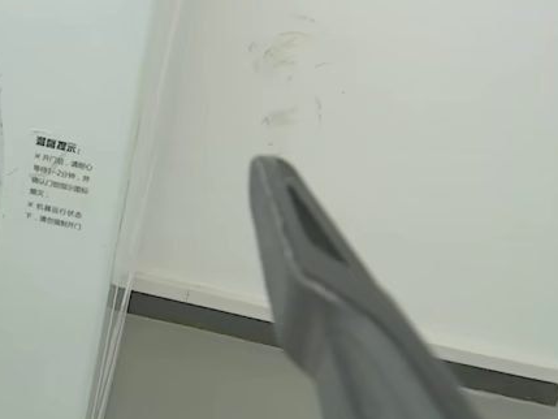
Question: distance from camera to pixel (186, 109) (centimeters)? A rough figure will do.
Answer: 93 centimetres

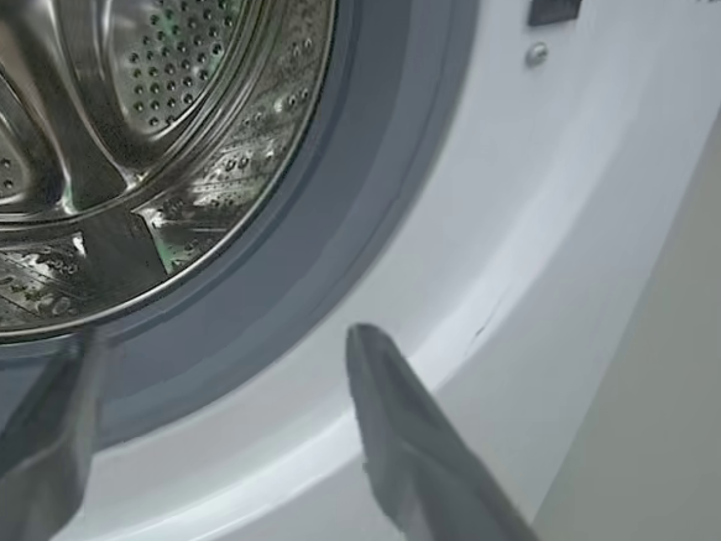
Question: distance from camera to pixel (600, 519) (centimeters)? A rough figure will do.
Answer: 61 centimetres

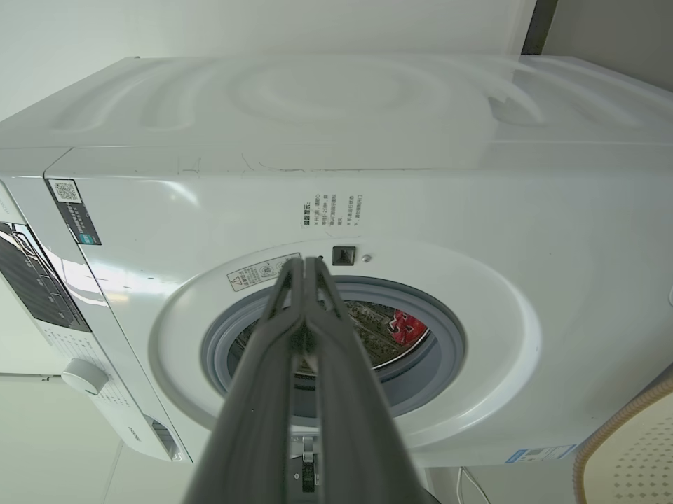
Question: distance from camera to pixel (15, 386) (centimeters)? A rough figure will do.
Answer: 127 centimetres

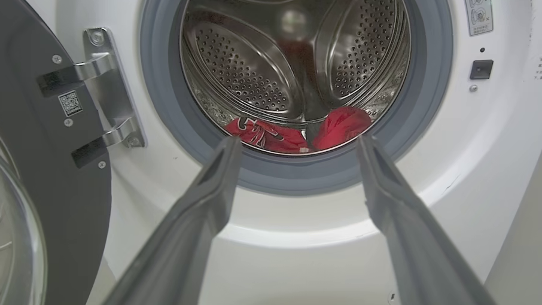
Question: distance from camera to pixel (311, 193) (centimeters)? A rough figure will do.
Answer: 42 centimetres

